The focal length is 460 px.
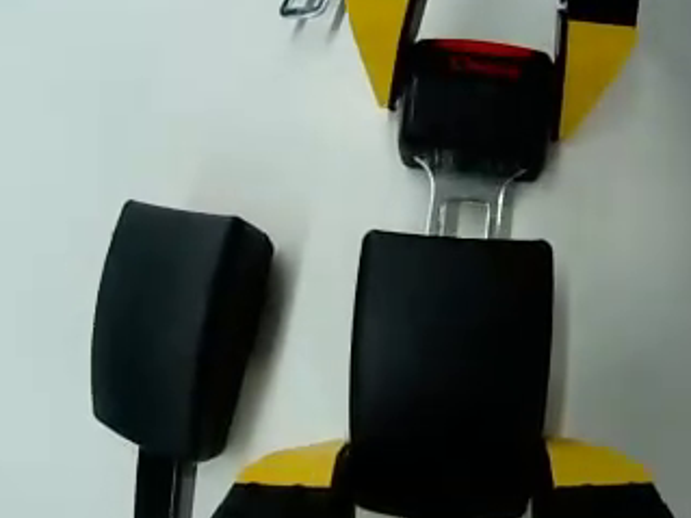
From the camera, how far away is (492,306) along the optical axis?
10.2cm

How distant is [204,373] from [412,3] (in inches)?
4.82

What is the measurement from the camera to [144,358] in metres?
0.123

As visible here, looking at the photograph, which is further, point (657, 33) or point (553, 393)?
point (657, 33)

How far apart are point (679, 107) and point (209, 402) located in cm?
19.6

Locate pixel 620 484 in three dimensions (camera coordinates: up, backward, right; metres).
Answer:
(-0.046, -0.070, 0.050)

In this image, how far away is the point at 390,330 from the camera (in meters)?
0.106

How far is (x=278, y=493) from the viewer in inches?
3.22

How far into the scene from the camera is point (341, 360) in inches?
5.43

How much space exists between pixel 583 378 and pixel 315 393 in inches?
3.18

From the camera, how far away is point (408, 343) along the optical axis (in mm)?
104

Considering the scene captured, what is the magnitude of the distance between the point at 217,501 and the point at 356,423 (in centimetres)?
6.7

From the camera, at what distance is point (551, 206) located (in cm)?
13.8

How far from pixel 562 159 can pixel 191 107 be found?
0.498 feet

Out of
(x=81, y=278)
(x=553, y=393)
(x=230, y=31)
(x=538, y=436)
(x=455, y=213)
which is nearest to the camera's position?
(x=538, y=436)

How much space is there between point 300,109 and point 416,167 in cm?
5.6

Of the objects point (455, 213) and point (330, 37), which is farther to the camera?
point (330, 37)

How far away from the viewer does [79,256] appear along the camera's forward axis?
17.4 centimetres

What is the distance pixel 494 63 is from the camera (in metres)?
0.130

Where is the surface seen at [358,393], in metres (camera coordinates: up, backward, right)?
(-0.032, -0.105, 0.002)

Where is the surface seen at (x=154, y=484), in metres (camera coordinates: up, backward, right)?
(-0.074, -0.130, -0.066)

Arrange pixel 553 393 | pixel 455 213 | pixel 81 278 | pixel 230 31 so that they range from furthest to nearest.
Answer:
pixel 230 31
pixel 81 278
pixel 455 213
pixel 553 393

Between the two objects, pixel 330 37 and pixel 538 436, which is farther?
pixel 330 37
